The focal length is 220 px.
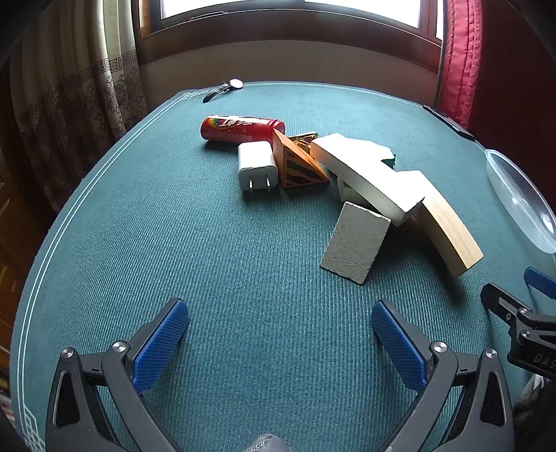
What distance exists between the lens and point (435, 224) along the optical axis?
11.7 centimetres

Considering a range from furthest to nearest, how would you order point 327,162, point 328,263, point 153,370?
1. point 327,162
2. point 328,263
3. point 153,370

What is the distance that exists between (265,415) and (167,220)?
147mm

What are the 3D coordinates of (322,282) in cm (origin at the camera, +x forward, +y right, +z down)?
(12.1, 2.6, 3.2)

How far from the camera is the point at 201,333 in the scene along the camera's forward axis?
0.331 ft

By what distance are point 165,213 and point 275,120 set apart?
0.13 meters

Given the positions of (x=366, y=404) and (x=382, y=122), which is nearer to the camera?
(x=366, y=404)

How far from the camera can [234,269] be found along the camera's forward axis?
12.7 cm

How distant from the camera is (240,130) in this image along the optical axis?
201 mm

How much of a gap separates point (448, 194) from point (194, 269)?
0.810 ft

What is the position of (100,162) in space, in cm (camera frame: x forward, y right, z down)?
(23.5, -26.6, -9.9)

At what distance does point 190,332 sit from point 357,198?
0.14 m

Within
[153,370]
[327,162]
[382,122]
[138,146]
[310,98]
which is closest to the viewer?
[153,370]

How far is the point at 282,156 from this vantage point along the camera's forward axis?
0.493 ft

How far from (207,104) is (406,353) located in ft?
1.41

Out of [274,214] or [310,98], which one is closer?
[274,214]

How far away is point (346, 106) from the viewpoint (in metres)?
0.32

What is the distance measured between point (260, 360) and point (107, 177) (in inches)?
10.41

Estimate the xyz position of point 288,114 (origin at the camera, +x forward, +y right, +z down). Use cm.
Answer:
(28.3, 1.4, -15.9)

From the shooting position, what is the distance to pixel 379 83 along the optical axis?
0.55m

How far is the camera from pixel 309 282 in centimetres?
12.1

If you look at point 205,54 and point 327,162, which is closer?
point 327,162

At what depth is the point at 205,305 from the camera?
0.365 ft
